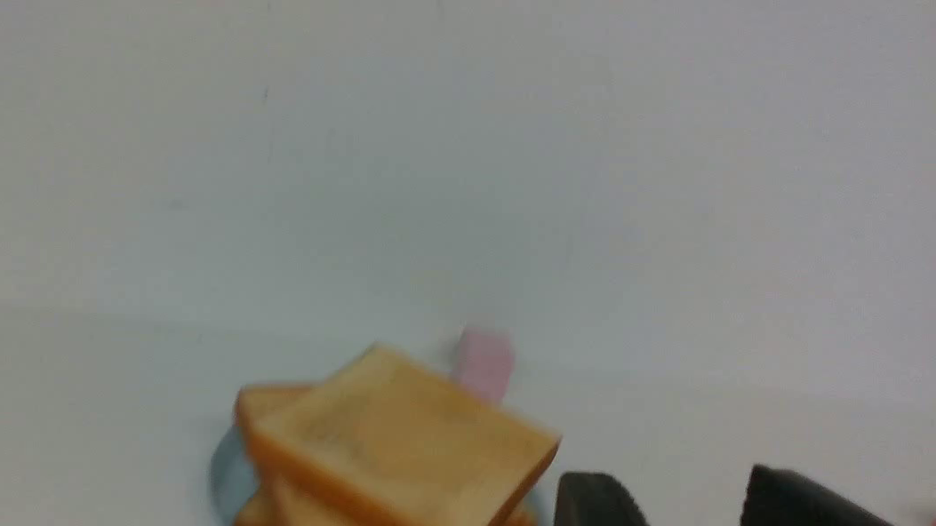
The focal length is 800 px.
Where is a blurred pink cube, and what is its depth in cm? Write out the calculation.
Position in the image: (484, 363)
Endpoints: (452, 355), (513, 370)
Size in the image = √((513 - 452)² + (370 - 355)²) = 63 px
Actual size ≈ 4.5 cm
Distance from the camera = focal length · actual size / size in the image = 800 · 4.5 / 63 = 57.1 cm
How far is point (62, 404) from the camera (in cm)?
46.1
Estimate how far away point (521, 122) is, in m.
0.541
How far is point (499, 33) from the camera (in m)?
0.511
